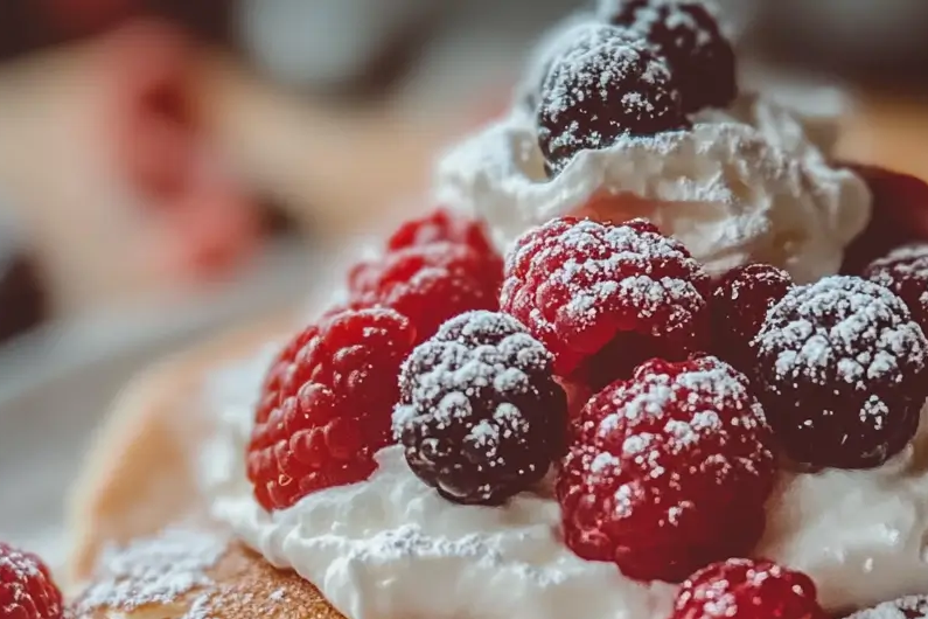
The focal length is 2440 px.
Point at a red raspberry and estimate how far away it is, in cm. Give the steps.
Location: (667, 470)
Edge pixels: (588, 558), (744, 383)
Span in the image = sqrt((744 - 588)^2 + (558 - 383)^2) = 234 px
True span ≈ 2.2 cm
Distance = focal length * true span / span in the image = 2440 * 2.2 / 234 = 22.9 cm
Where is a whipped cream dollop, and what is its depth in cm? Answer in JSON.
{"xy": [598, 603], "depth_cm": 23.5}
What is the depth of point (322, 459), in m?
0.25
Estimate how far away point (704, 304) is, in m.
0.24
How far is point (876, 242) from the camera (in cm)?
26.6
